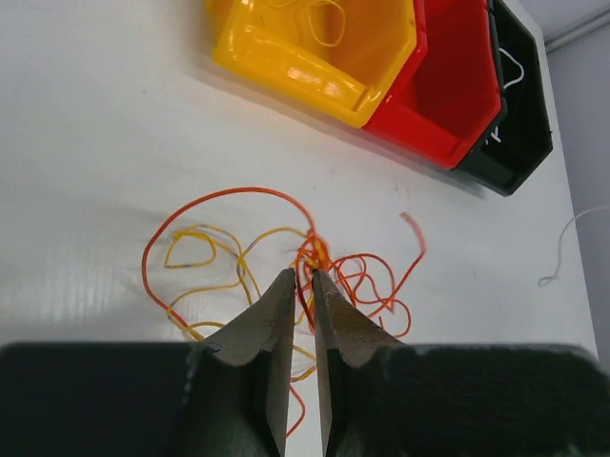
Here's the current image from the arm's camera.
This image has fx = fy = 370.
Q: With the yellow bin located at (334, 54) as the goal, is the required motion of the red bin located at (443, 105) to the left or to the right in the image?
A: left
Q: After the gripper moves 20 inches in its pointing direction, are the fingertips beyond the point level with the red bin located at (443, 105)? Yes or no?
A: yes
